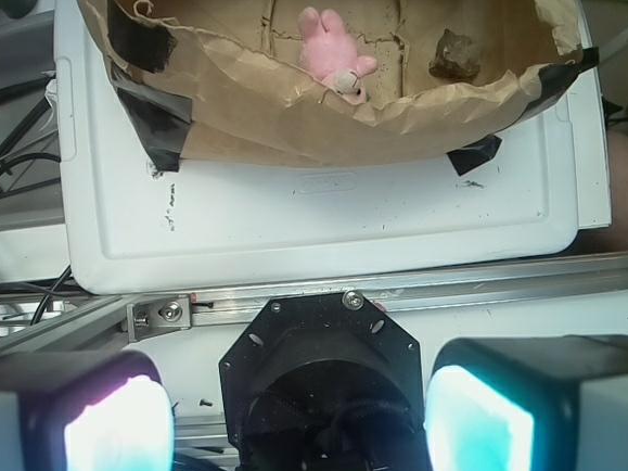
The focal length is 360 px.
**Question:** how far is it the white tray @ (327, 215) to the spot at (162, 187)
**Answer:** ~5.2in

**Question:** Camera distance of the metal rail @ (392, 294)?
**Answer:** ~11.4in

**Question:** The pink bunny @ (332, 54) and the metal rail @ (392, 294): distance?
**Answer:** ~7.2in

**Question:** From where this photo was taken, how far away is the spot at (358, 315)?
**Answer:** ~10.8in

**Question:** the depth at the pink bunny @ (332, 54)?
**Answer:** ~9.5in

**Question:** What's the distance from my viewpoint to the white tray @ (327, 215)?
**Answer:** ~11.1in

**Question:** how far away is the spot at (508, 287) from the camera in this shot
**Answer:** ~11.7in

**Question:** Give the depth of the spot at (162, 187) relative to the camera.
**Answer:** ~10.8in

